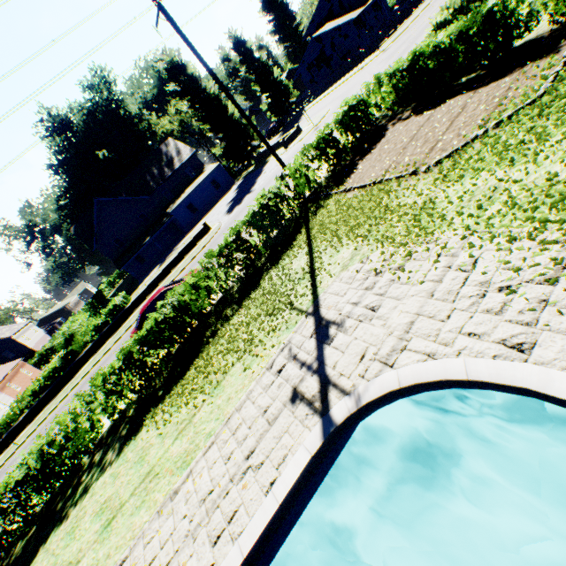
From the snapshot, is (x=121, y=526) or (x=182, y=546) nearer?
(x=182, y=546)

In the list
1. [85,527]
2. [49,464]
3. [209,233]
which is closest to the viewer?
[85,527]

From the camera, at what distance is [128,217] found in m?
41.0

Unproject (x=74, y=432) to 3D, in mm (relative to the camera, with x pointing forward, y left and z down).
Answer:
(9516, 7003, 5011)

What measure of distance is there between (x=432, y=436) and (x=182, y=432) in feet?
19.5

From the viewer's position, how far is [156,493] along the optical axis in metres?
6.50

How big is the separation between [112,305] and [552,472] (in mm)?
27524

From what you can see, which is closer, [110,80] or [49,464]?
[49,464]

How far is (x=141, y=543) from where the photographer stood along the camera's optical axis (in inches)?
226

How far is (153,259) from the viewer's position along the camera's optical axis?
43.2 m

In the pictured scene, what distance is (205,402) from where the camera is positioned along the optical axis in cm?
765

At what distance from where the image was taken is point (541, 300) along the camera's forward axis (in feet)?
12.6

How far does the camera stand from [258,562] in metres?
4.31

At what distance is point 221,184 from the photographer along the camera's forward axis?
41.7 metres

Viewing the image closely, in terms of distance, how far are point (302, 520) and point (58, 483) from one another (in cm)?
1086

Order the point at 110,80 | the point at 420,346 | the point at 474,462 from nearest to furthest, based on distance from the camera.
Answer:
the point at 420,346 → the point at 474,462 → the point at 110,80

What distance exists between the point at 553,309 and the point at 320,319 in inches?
160

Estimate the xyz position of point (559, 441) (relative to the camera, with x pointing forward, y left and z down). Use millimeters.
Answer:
(4039, -3944, 2266)

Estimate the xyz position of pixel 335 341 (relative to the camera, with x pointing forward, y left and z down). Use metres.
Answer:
(5.90, -1.10, 1.23)

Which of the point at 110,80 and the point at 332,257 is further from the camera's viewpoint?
the point at 110,80

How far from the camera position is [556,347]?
11.1 ft

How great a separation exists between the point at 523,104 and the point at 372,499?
31.5 ft

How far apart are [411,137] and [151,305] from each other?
519 inches
